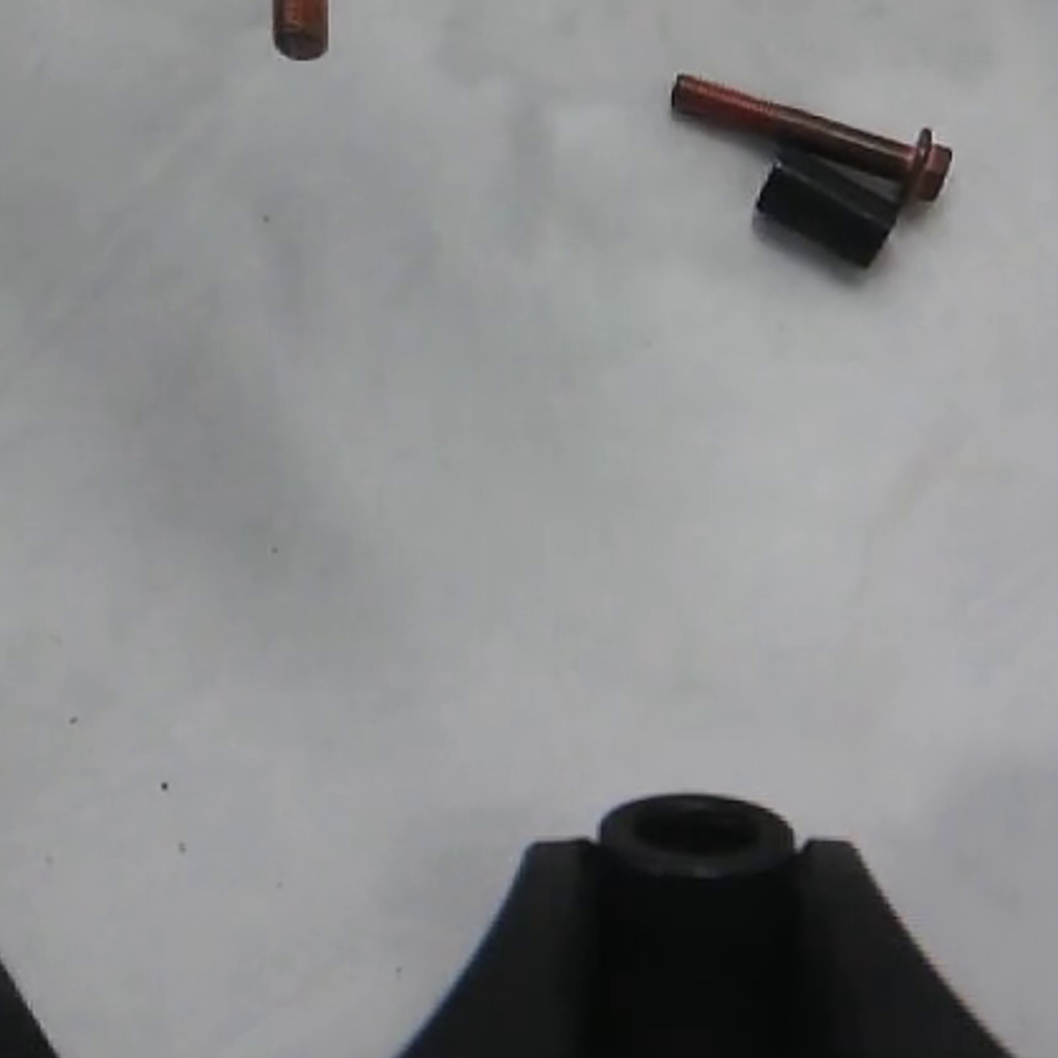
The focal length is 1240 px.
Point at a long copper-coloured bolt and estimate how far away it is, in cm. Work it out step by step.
Location: (920, 162)
Opposite edges: (676, 109), (947, 171)
Apparent size = √((947 - 676)² + (171 - 109)²) = 278 px
Actual size ≈ 7.0 cm
Distance from the camera = focal length × actual size / apparent size = 1240 × 7.0 / 278 = 31.2 cm
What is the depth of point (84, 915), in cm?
27.1
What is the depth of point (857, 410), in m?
0.315
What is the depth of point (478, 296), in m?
0.304
